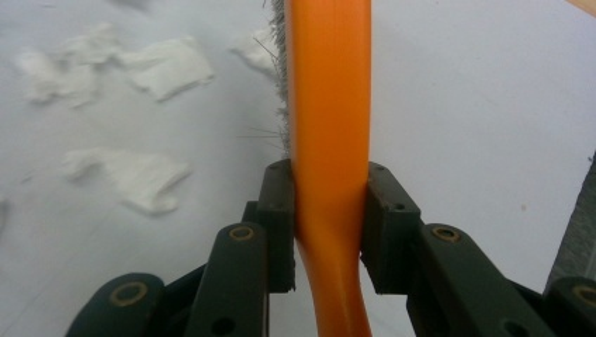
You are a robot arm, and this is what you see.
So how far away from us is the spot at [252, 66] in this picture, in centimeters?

20.8

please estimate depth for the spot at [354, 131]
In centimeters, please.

8.5

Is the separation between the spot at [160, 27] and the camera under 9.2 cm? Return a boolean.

False

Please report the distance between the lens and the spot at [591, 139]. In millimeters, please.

225

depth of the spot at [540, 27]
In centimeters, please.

24.6

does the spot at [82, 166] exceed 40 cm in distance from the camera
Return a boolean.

False

